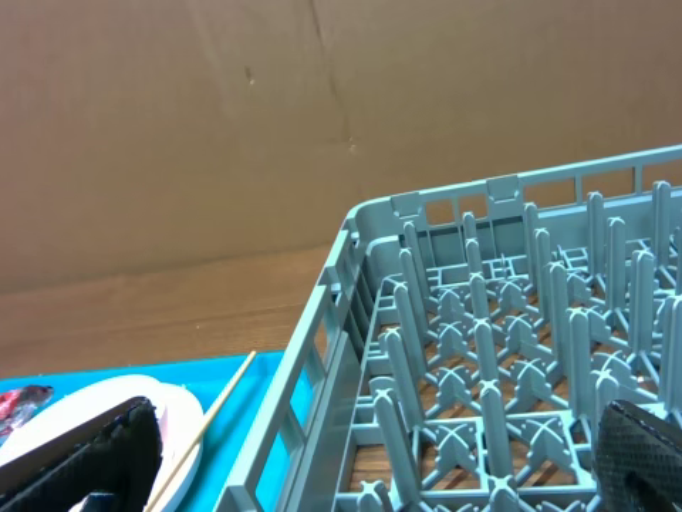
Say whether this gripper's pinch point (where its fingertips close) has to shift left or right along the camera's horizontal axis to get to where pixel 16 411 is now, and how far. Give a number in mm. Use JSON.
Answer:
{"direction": "left", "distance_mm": 285}

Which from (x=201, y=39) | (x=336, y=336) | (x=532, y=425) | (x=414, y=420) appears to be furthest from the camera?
(x=201, y=39)

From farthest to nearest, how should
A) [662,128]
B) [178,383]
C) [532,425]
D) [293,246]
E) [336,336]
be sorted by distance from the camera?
[293,246]
[662,128]
[178,383]
[336,336]
[532,425]

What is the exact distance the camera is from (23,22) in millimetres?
606

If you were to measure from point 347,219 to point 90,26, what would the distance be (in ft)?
1.41

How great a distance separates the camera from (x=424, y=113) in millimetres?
546

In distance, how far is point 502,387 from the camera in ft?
1.07

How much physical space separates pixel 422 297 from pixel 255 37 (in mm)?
367

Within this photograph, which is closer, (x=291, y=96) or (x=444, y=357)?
(x=444, y=357)

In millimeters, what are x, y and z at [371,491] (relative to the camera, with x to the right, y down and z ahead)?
(16, 124, 242)

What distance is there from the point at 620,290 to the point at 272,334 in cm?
33.1

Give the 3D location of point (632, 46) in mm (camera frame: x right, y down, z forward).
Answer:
(310, -223, 462)

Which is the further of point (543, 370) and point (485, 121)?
point (485, 121)

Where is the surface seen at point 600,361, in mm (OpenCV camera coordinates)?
(179, 73, 304)

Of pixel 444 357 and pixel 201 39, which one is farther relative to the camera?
pixel 201 39

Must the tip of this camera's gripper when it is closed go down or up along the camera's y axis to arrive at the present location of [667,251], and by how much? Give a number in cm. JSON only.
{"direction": "up", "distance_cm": 3.9}

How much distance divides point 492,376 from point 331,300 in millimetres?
125

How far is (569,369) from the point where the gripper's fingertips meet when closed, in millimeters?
217

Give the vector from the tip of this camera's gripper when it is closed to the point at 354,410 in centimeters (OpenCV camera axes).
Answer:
(0.3, 7.5, 23.5)

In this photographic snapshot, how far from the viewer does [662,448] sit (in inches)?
2.76

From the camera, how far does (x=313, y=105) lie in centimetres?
57.2

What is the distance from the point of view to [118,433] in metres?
0.09

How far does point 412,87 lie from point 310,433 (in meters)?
0.42

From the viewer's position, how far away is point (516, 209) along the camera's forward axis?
16.95 inches

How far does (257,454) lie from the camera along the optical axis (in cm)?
20.6

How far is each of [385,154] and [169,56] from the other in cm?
29.3

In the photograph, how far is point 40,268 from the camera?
81.4cm
